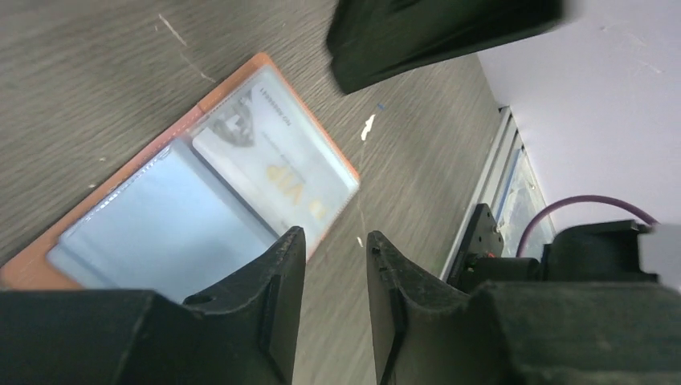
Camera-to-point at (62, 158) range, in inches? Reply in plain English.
The camera sees the point at (62, 158) at a depth of 5.2 inches.
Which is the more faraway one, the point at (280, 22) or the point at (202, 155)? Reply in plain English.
Of the point at (280, 22) and the point at (202, 155), the more distant from the viewpoint is the point at (280, 22).
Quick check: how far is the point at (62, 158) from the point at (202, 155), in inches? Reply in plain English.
The point at (62, 158) and the point at (202, 155) are 2.1 inches apart.
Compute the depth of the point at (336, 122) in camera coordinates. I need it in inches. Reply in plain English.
The depth of the point at (336, 122) is 9.8 inches.
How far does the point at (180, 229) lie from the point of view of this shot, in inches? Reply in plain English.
The point at (180, 229) appears at a camera distance of 6.0 inches.
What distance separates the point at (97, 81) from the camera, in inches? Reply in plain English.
The point at (97, 81) appears at a camera distance of 5.7 inches.
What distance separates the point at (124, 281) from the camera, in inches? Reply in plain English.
The point at (124, 281) is at a depth of 5.3 inches.
